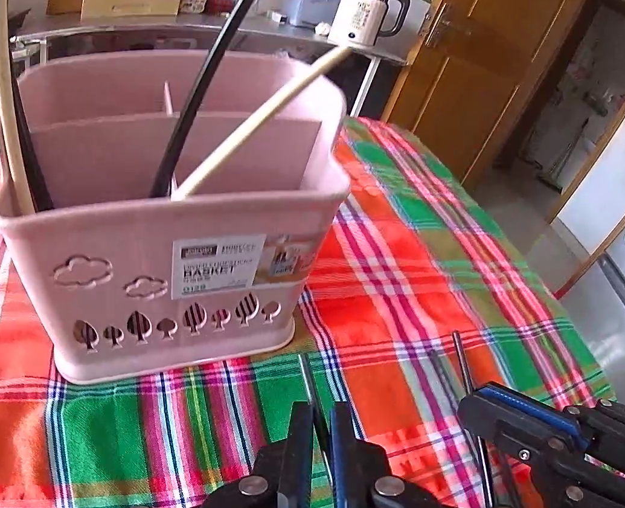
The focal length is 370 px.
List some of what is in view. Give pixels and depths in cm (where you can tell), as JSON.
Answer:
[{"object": "pink basket", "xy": [159, 255], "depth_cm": 13.7}, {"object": "thin dark chopstick", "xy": [306, 377]}]

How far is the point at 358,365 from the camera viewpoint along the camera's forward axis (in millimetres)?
222

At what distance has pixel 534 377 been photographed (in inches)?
10.05

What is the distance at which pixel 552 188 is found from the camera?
326.6 centimetres

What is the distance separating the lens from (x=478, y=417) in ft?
0.449

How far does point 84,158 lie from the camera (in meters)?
0.135

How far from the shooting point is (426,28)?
1.067m

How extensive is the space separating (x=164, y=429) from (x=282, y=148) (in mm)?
150

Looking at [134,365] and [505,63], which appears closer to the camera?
[134,365]

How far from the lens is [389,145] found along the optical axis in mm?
497

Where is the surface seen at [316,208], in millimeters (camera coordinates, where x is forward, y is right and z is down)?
(152, 1, -19)

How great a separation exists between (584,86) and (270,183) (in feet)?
13.269

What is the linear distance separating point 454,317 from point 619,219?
8.694 feet

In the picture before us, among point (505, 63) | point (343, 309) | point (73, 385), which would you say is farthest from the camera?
point (505, 63)

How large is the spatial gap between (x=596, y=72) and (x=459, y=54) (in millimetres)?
2879

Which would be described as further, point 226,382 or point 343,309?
point 343,309

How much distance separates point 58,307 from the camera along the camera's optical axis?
5.20 inches

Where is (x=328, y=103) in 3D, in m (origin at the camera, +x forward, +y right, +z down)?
(0.170, 0.007, -0.073)
